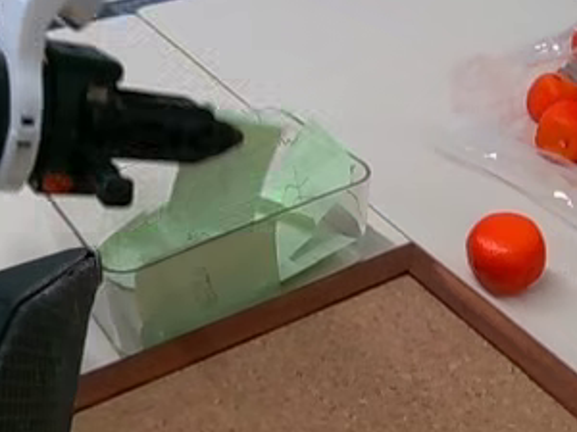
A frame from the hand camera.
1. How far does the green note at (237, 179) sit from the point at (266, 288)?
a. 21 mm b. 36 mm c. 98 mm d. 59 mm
d
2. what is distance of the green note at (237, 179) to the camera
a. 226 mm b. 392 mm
b
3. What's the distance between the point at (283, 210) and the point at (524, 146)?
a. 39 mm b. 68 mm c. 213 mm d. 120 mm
c
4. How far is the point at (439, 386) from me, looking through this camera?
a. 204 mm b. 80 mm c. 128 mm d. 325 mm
d
